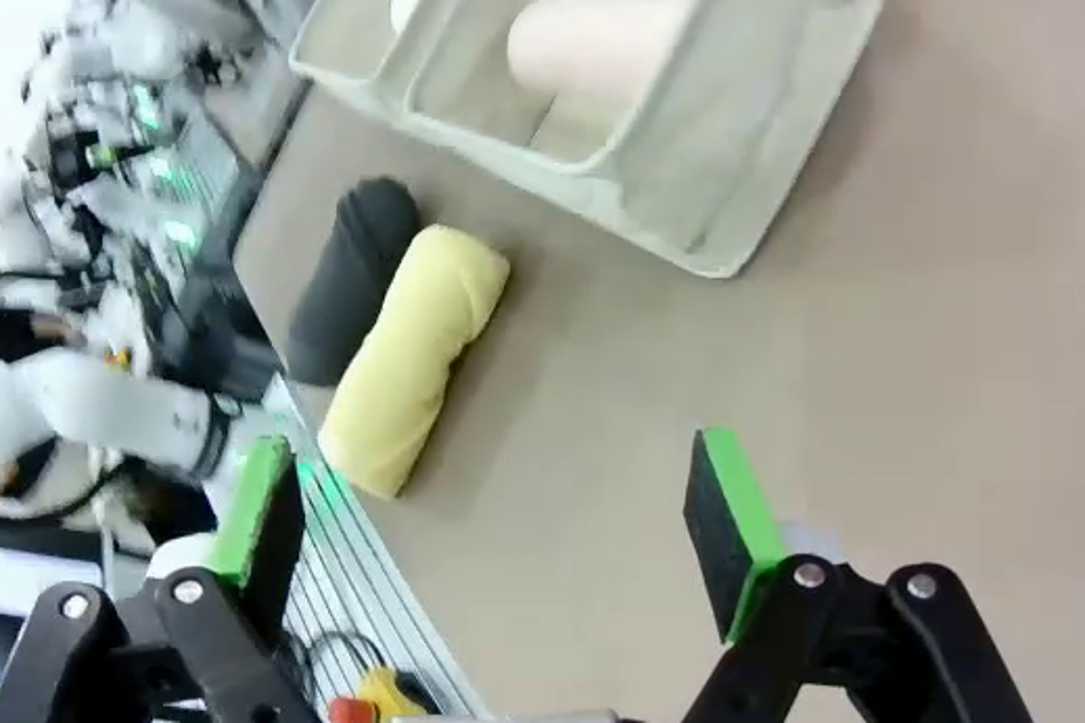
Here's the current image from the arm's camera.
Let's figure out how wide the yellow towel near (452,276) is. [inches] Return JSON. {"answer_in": 2.8}
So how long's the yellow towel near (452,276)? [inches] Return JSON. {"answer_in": 8.3}
